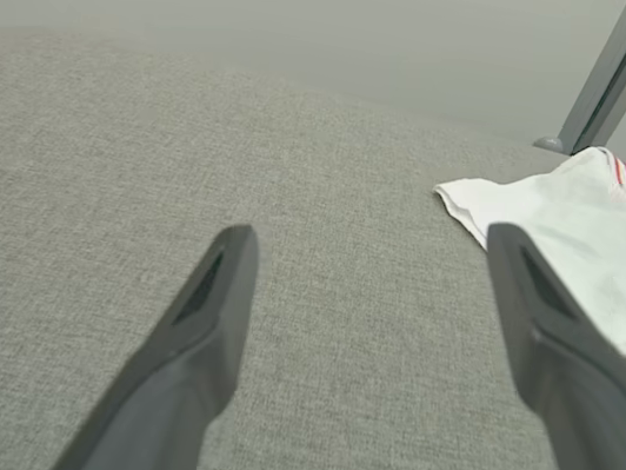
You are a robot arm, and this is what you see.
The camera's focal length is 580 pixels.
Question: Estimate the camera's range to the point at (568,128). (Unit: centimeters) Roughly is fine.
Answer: 72

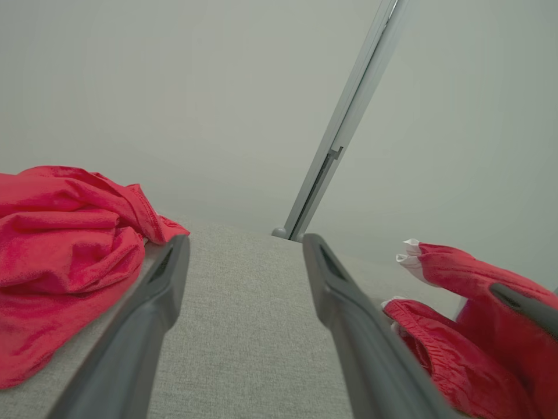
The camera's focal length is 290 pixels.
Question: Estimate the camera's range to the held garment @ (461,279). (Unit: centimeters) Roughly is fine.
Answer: 30

